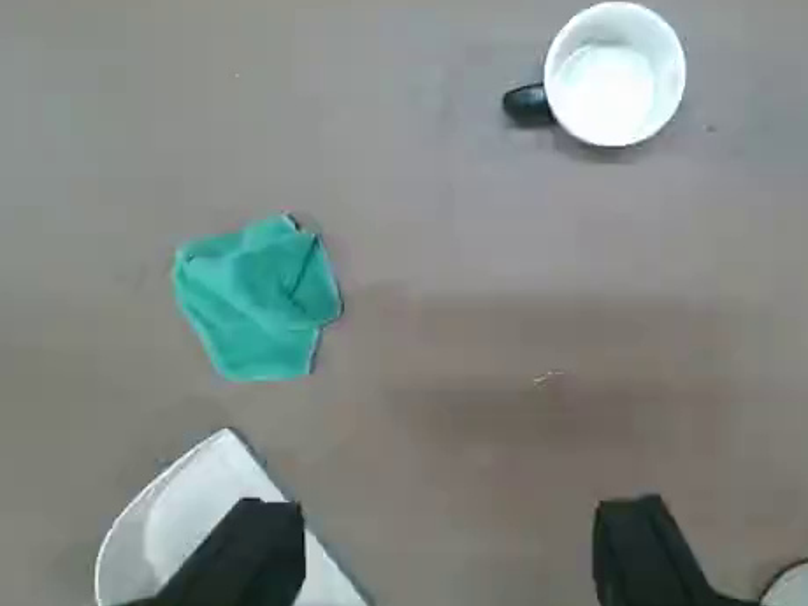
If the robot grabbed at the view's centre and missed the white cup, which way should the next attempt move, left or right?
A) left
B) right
B
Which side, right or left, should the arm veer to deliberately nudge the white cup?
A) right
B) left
A
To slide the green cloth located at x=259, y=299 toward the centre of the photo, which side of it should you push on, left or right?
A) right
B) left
B
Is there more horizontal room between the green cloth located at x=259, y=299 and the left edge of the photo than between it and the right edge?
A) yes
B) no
B
